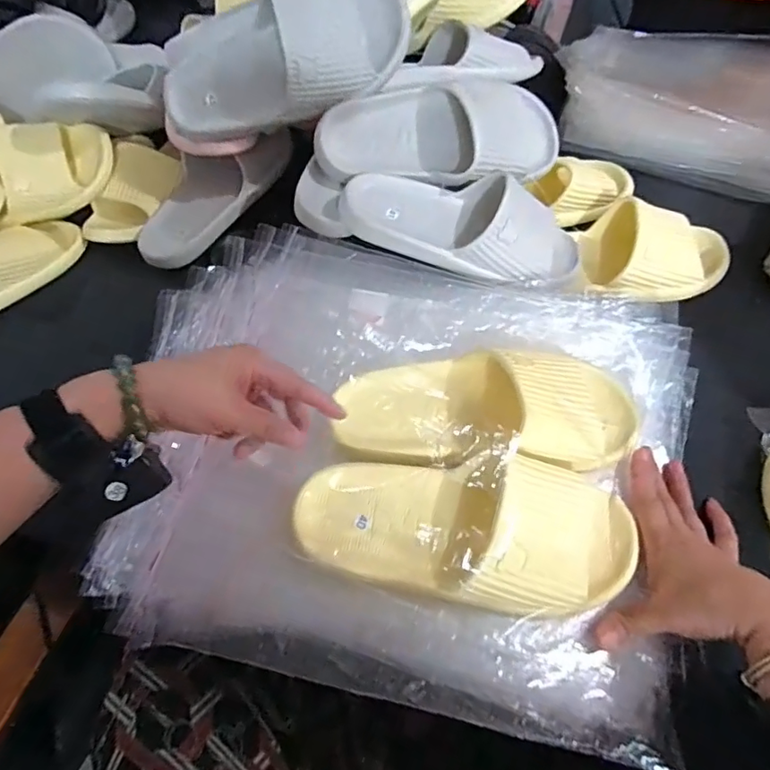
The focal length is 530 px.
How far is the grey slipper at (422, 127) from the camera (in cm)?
56.2
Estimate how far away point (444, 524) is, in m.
0.35
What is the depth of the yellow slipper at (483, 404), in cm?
43.8
